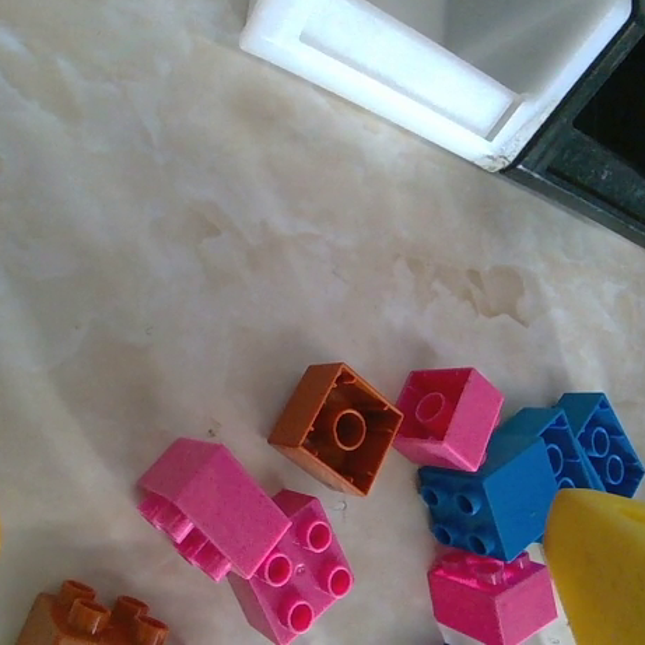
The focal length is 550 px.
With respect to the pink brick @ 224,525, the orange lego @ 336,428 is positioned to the right in the frame.
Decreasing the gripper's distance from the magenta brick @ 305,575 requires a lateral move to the right.
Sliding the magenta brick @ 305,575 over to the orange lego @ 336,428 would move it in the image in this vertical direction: up.
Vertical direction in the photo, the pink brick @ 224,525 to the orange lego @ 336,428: up.
